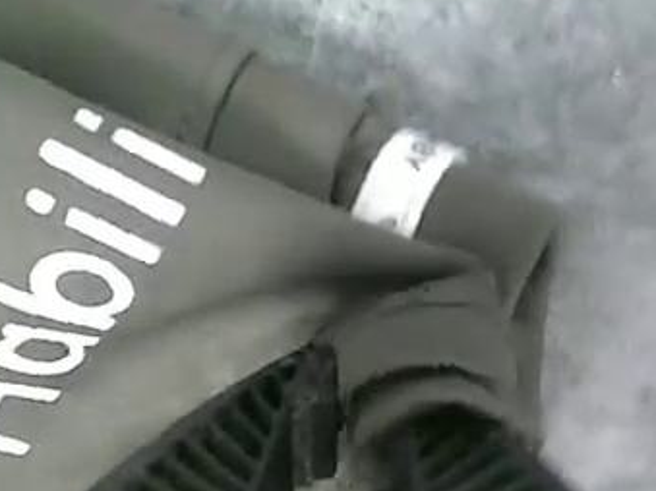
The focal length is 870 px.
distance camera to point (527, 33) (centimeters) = 14.0
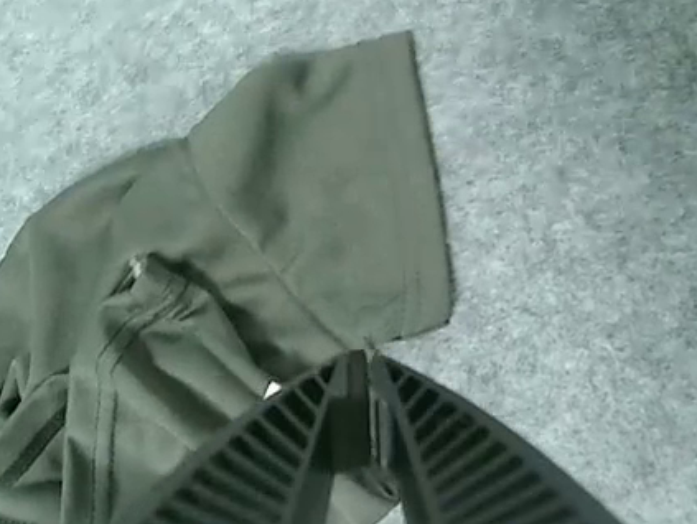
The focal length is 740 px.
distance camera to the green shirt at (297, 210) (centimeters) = 29.1
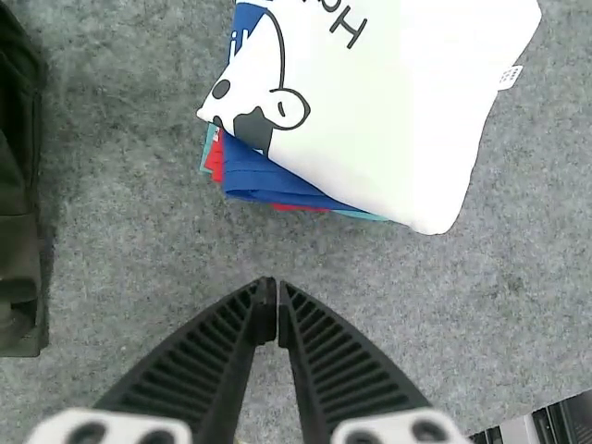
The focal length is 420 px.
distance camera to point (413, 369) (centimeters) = 30.6
